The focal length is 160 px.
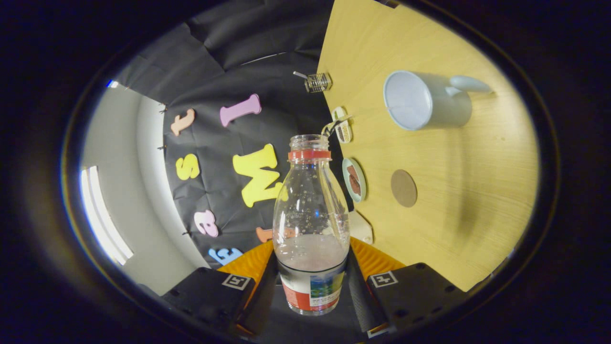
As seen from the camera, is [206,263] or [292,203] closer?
[292,203]

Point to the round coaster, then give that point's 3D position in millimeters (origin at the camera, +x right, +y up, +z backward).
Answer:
[404,188], at (221, -28, -321)

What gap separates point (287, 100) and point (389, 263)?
3.004 feet

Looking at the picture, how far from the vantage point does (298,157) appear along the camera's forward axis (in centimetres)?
10.1

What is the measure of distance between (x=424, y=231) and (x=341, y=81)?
587mm

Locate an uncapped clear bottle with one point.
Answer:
(310, 224)

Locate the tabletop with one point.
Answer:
[458,200]

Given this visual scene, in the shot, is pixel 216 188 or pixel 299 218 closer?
pixel 299 218

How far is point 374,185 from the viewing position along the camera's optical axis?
1.669ft

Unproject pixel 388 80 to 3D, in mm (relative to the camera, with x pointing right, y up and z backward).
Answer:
(79, 113, -113)

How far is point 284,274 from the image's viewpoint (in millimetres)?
100

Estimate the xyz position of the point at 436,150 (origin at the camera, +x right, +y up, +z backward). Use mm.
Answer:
(200, 50, -184)

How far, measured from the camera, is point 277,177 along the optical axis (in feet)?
2.763

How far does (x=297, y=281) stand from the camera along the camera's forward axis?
9.3cm

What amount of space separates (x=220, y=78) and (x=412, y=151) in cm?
123.1

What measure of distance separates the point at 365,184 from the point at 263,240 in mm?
767

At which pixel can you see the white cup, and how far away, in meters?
(420,100), 0.097 meters

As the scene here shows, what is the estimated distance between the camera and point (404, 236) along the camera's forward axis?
1.148 feet

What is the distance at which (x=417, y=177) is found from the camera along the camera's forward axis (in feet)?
0.848

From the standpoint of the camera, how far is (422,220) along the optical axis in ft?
0.847

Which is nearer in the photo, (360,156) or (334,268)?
(334,268)
